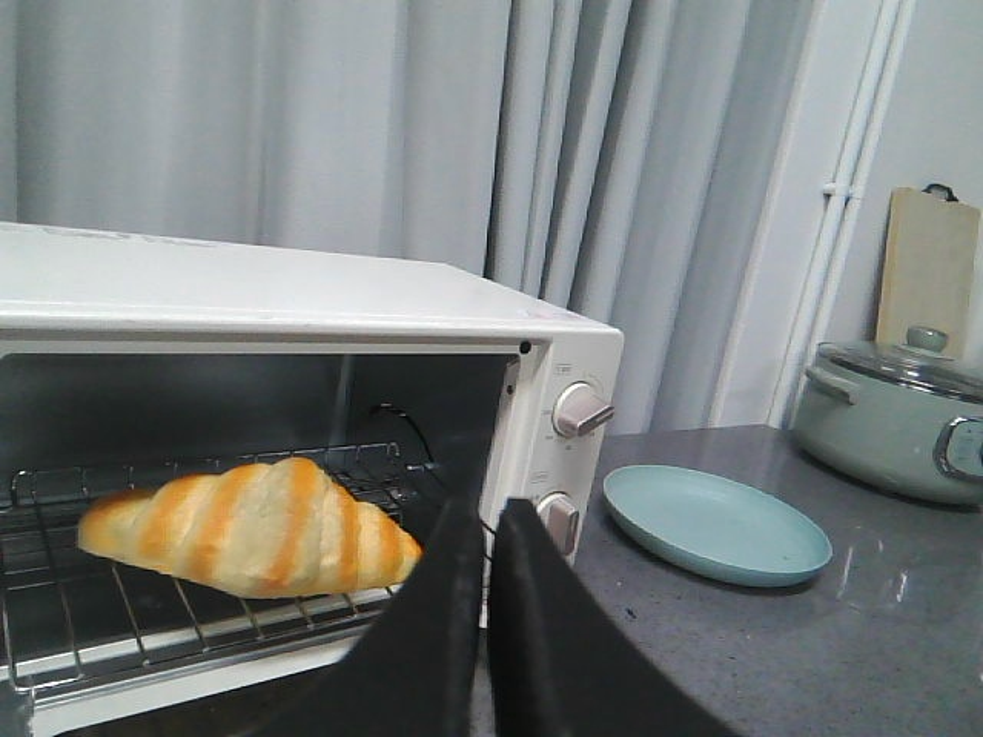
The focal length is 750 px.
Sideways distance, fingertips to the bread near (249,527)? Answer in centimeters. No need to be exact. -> Left 10 cm.
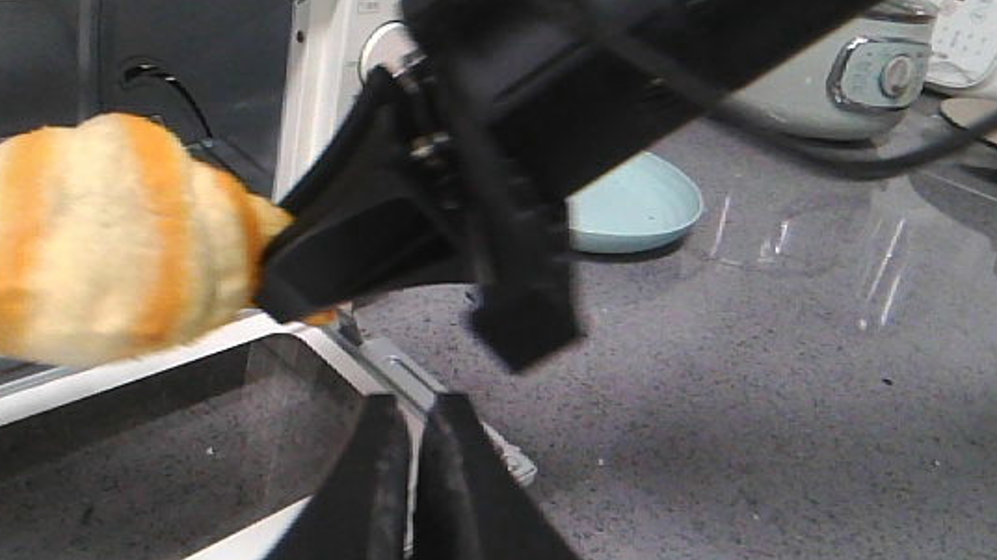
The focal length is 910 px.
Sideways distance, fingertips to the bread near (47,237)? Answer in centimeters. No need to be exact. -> Left 9 cm.
